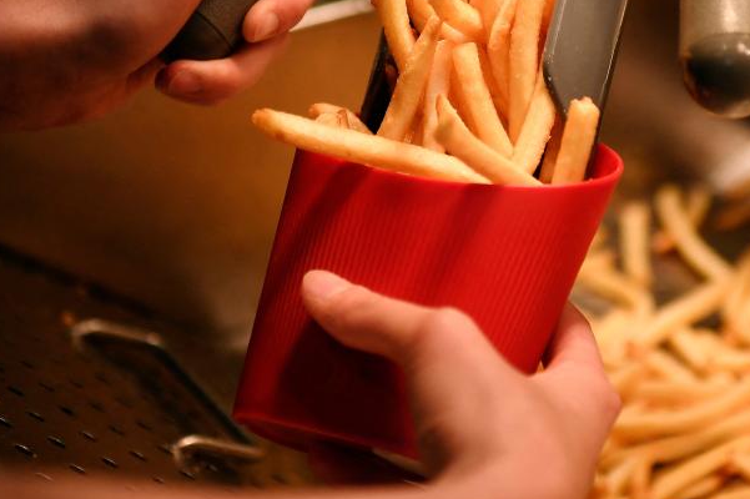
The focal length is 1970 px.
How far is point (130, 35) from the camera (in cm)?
79.8
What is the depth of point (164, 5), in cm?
79.4
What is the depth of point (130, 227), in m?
1.042
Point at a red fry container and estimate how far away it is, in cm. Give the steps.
Location: (409, 265)
Edge pixels: (238, 384), (623, 165)
Size in the image = √((623 − 238)² + (384 − 165)²) = 443 px
True size ≈ 15.9 cm
Distance = focal length × true size / size in the image = 1970 × 15.9 / 443 = 70.7 cm
